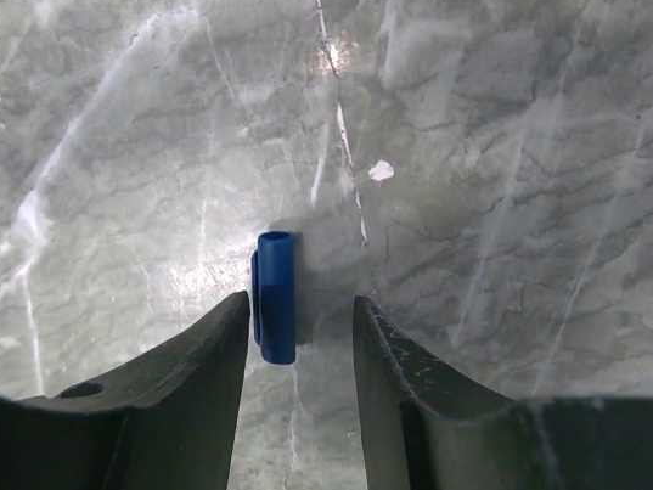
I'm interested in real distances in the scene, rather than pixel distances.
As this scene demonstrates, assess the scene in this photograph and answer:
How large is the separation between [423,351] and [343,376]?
64 mm

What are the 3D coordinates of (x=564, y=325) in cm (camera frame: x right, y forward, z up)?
(7.2, 14.4, -2.4)

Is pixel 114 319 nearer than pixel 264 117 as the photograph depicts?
No

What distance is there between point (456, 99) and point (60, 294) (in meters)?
0.151

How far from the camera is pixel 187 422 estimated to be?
0.082 metres

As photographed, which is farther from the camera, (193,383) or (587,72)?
(587,72)

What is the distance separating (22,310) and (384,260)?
5.43 inches

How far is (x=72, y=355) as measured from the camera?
0.179 m

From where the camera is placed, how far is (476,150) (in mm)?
133

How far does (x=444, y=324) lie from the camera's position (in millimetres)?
150

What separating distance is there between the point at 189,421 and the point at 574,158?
0.382 ft

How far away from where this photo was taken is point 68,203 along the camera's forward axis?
16.0cm

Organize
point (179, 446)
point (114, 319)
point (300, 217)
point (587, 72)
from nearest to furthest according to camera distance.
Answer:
point (179, 446) → point (587, 72) → point (300, 217) → point (114, 319)

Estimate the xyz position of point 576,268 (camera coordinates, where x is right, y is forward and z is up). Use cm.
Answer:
(7.3, 13.8, -0.7)

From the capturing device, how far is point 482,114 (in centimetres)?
13.0

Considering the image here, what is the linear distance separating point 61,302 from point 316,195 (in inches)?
4.14

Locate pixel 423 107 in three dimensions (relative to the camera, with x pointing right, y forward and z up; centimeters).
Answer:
(2.7, 13.2, 3.8)

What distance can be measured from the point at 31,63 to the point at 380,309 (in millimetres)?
134

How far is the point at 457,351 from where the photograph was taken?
152mm

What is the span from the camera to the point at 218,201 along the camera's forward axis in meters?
0.150

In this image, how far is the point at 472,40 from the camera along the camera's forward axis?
0.410ft

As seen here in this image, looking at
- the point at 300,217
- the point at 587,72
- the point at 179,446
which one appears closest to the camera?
the point at 179,446

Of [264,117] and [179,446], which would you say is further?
[264,117]
